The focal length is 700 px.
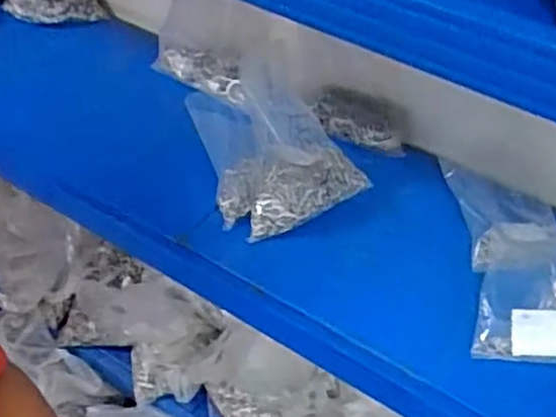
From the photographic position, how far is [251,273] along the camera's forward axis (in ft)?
3.119

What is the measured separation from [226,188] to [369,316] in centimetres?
28.3

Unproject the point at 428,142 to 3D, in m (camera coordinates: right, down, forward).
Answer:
(0.266, -0.117, 1.235)

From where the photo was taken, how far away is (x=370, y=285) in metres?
0.948

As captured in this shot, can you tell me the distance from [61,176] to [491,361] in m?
0.680

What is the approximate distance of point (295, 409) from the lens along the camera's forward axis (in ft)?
3.852

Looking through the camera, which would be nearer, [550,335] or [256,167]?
[550,335]

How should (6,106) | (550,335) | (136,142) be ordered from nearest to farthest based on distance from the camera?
1. (550,335)
2. (136,142)
3. (6,106)

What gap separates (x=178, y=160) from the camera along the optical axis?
110.3cm

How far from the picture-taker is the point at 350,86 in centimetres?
115.5

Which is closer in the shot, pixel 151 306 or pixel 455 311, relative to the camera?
pixel 455 311

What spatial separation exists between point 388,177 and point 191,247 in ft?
1.009

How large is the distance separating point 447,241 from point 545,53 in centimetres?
51.3

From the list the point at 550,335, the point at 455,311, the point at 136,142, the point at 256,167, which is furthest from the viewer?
the point at 136,142

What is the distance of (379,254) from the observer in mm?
971

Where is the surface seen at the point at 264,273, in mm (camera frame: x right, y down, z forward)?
(-18, 88, 948)

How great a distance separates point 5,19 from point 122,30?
23.7 cm

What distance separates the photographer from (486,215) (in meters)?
0.969

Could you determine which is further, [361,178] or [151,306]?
[151,306]

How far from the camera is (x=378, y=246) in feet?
3.209

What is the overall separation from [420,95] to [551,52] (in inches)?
25.92

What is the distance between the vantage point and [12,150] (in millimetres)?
1206

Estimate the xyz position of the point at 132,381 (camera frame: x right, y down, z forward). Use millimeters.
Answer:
(-278, 330, 1344)
